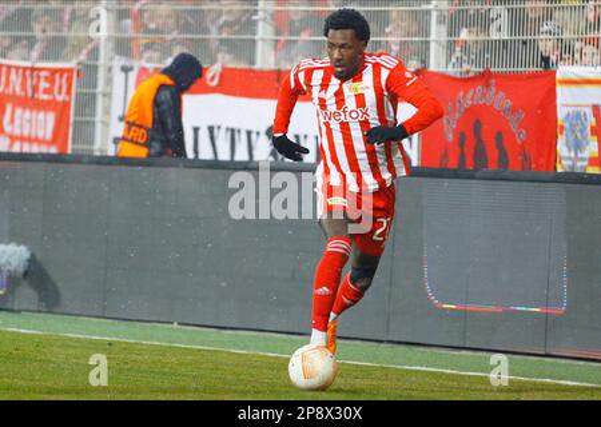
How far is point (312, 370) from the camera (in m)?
8.71
